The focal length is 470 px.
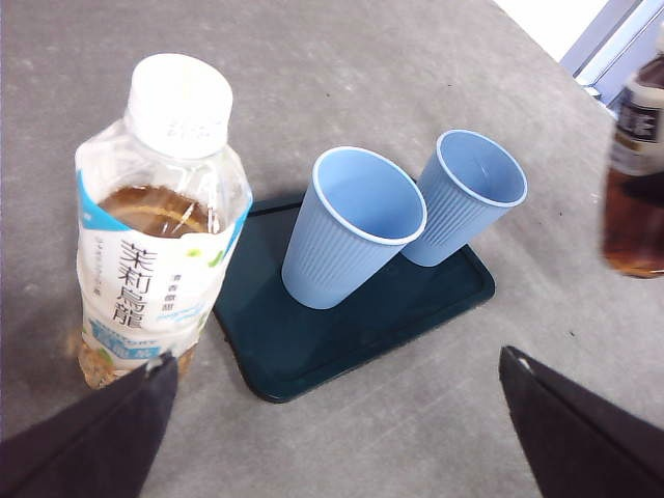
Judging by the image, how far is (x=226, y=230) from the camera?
176mm

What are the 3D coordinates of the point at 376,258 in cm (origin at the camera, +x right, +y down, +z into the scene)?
(2.4, 0.6, 30.7)

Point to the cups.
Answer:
(353, 222)

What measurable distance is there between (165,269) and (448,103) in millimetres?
571

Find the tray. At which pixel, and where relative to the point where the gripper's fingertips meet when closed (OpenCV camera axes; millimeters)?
[312,354], offset (-21, 47, 223)

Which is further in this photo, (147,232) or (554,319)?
(554,319)

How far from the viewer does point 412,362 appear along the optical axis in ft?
1.249

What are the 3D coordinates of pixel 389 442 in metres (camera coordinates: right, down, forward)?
(0.035, 0.136, 0.334)

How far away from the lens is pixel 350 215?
0.364 metres

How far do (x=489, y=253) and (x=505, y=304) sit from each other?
62mm

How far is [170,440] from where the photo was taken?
28.1cm

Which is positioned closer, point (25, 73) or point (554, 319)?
point (25, 73)

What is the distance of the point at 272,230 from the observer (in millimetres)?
400

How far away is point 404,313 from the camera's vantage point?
0.402m

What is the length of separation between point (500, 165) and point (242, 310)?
0.249 metres

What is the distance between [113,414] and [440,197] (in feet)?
1.045

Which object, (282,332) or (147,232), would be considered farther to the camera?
(282,332)

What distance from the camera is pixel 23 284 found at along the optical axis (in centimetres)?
30.0

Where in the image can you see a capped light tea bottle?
(157,229)

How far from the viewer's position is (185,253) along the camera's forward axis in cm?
17.0
